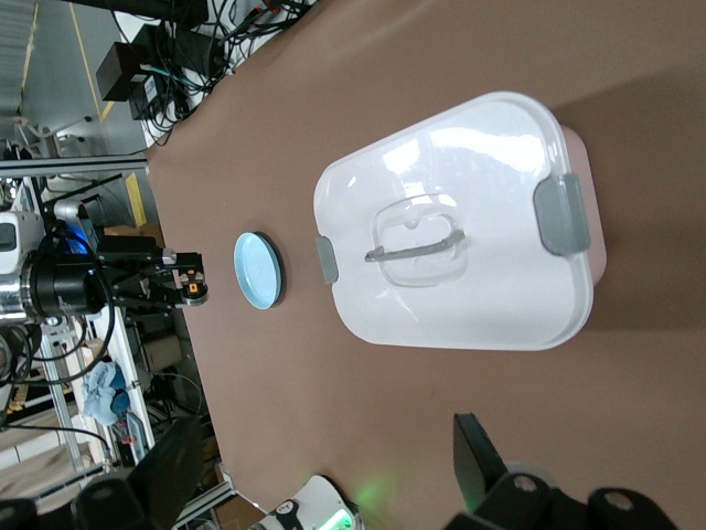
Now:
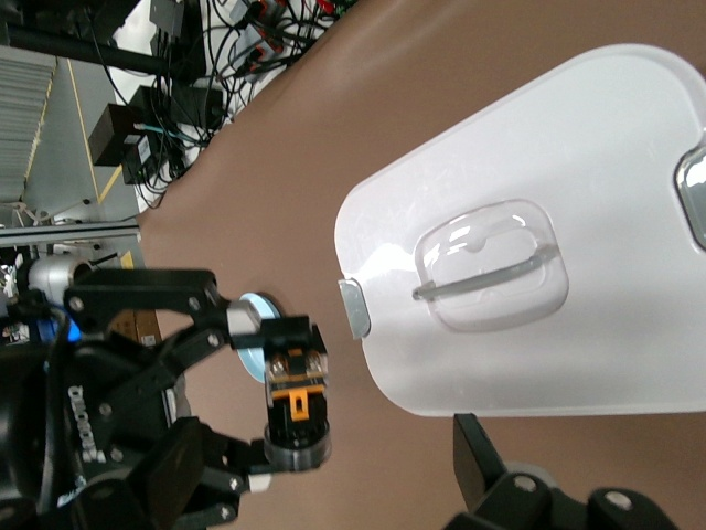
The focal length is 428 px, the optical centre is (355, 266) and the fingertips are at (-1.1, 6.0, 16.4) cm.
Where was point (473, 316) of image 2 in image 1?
[408, 275]
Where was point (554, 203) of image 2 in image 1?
[463, 201]
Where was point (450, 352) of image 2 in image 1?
[393, 299]
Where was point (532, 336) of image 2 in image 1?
[445, 293]
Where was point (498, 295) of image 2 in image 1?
[424, 262]
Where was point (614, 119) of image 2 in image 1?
[502, 148]
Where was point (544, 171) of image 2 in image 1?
[458, 177]
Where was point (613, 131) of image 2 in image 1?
[501, 157]
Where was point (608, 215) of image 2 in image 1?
[494, 216]
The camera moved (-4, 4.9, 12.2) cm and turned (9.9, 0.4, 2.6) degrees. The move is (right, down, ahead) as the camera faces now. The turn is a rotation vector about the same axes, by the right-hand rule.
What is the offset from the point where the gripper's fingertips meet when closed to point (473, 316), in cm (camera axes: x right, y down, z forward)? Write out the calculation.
Match in image 1: (408, 275)
Lens distortion: small
Corrected for the turn = (408, 275) rotated by (-9.9, -0.4, -2.6) degrees = (408, 348)
Shift in x = 408 - 473 = -65 px
Pixels from centre = 408 - 355 = 53 px
Depth = (focal length * move right - pixels from centre * move ahead) / shift = (428 * (-4) - 53 * 12.2) / (-65) = (-1712 - 646.6) / (-65) = -2358.6 / (-65) = 36.3 cm
Right of the camera = (x - centre x) * depth / focal length = (473 - 355) * 36.3 / 428 = 10.0 cm
Down from the camera = (y - centre y) * depth / focal length = (316 - 266) * 36.3 / 428 = 4.2 cm
From the fingertips = (right, down, depth) - fingertips = (10.0, 4.2, 36.3) - (-1.1, 6.0, 16.4) = (11.1, -1.8, 19.9) cm
Between the fingers? no
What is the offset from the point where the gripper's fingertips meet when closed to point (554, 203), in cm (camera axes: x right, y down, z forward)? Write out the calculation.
Match in image 1: (463, 201)
Lens distortion: small
Corrected for the turn = (463, 201) rotated by (-9.9, -0.4, -2.6) degrees = (457, 271)
Shift in x = 457 - 554 = -97 px
Pixels from centre = 457 - 355 = 102 px
Depth = (focal length * move right - pixels from centre * move ahead) / shift = (428 * (-4) - 102 * 12.2) / (-97) = (-1712 - 1244.4) / (-97) = -2956.4 / (-97) = 30.5 cm
Right of the camera = (x - centre x) * depth / focal length = (554 - 355) * 30.5 / 428 = 14.2 cm
Down from the camera = (y - centre y) * depth / focal length = (203 - 266) * 30.5 / 428 = -4.5 cm
From the fingertips = (right, down, depth) - fingertips = (14.2, -4.5, 30.5) - (-1.1, 6.0, 16.4) = (15.3, -10.5, 14.1) cm
Between the fingers? no
